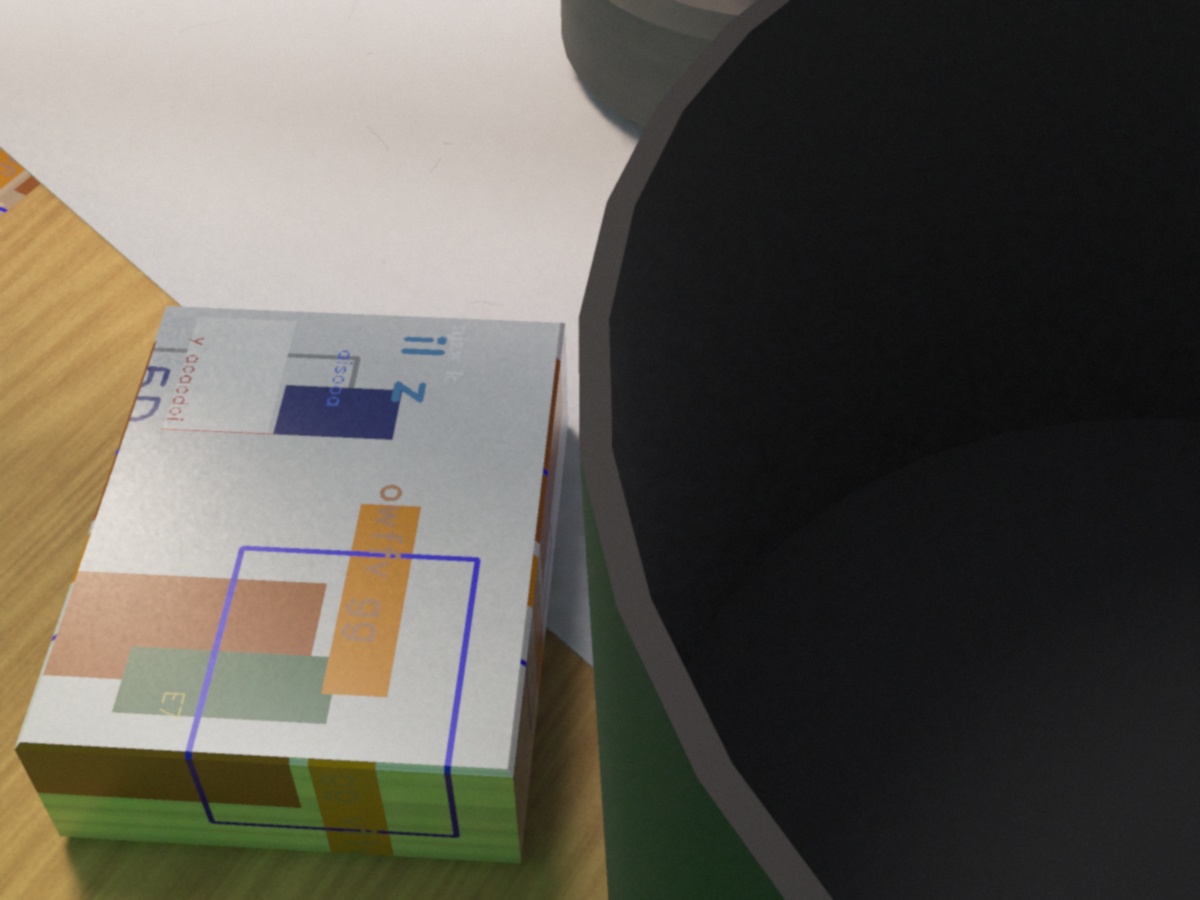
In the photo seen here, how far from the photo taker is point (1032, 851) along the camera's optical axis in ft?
0.804

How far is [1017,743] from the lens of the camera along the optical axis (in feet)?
0.844

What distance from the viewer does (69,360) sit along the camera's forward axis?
1.049 ft

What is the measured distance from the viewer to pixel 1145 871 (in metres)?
0.243

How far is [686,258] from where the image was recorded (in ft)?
0.657

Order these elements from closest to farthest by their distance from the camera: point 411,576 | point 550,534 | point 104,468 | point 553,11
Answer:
point 411,576
point 550,534
point 104,468
point 553,11

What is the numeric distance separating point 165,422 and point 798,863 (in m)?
0.175

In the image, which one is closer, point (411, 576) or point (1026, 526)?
point (411, 576)

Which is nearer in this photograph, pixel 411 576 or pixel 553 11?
pixel 411 576

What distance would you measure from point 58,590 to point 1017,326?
169 millimetres

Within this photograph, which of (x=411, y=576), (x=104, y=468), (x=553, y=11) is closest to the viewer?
(x=411, y=576)

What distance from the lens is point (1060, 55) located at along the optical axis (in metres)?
0.238

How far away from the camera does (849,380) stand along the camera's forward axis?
0.266 m

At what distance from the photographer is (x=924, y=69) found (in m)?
0.227

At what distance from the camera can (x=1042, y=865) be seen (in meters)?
0.244

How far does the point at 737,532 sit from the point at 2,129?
20.2 centimetres

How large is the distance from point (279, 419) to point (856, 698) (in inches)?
4.08

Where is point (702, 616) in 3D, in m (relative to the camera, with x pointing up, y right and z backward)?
(-0.027, 0.016, -0.265)

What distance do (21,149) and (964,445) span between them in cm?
21.2

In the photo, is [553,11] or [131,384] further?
[553,11]

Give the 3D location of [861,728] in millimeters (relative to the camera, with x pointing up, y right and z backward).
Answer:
(-44, 41, -259)

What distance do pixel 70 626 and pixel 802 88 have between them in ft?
0.430

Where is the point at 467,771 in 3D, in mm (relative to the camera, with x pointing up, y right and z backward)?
(-44, -18, -229)
